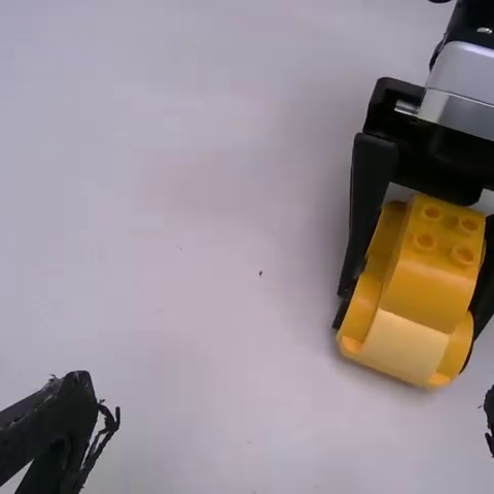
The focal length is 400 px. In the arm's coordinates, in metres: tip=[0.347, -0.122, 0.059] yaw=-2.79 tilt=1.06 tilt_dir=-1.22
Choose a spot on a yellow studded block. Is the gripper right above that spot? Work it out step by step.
Yellow studded block: at (408, 323)
Spot straight below the gripper: (289, 454)
Offset right in the image ~ 0.050 m
Offset up in the image ~ 0.046 m
Image right, in the arm's axes = (cos(yaw), sin(yaw)) = (cos(-2.79), sin(-2.79)) = (-0.939, -0.344)
Image up, in the arm's axes = (-sin(yaw), cos(yaw)) = (0.344, -0.939)
Move = offset right * image right + offset up * image up = 0.050 * (-0.939, -0.344) + 0.046 * (0.344, -0.939) = (-0.031, -0.060) m
New position = tip + move = (0.347, -0.122) + (-0.031, -0.060) = (0.316, -0.182) m
Distance to move = sqrt((-0.031)**2 + (-0.060)**2) = 0.068 m
Lined up (within 0.02 m)? 0.068 >= 0.02, so no
